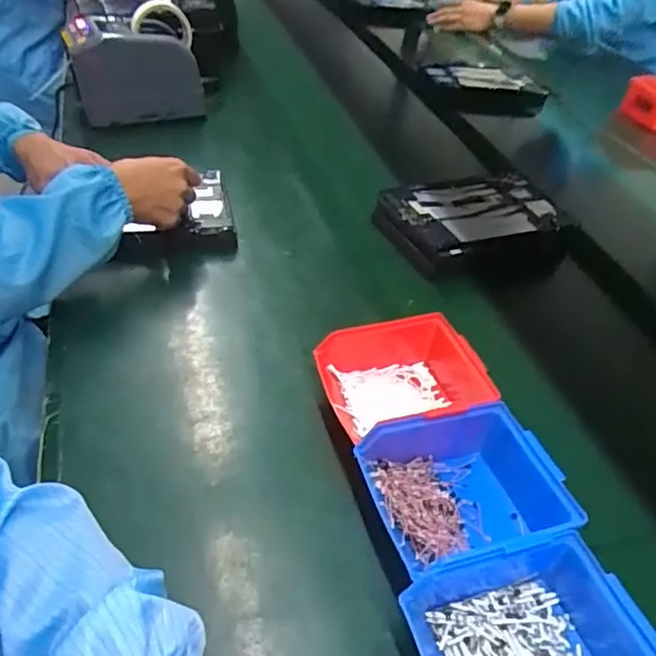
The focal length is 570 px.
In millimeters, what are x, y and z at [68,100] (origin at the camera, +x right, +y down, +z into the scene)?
(-445, -389, 977)

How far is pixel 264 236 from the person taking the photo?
30.86 inches

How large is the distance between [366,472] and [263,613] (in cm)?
13.4

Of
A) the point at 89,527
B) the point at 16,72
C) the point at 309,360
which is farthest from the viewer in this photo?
the point at 16,72

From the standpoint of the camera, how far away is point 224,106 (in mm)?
1080

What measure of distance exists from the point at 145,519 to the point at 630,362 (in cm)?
68.0

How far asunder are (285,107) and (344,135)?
12.1cm

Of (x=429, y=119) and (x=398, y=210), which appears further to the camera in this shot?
(x=429, y=119)

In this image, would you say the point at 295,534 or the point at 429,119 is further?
the point at 429,119

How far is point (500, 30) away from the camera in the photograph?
169.5 centimetres

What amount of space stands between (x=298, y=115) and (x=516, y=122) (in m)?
0.75

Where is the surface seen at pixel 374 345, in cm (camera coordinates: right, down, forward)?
(4.6, 1.8, 57.2)

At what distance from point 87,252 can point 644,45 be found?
1598 millimetres

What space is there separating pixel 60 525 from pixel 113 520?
0.315 ft

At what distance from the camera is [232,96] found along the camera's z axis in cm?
108.4

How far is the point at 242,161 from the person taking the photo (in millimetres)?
1040

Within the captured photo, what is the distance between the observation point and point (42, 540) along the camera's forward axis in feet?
1.08

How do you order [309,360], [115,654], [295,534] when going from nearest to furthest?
[115,654]
[295,534]
[309,360]

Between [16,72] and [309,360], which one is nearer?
[309,360]

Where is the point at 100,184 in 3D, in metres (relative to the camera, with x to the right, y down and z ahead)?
(-0.237, -0.149, 0.589)

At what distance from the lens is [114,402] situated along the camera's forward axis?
53.0 cm

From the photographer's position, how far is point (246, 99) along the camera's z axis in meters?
1.09

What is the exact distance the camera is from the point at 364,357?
1.892 feet
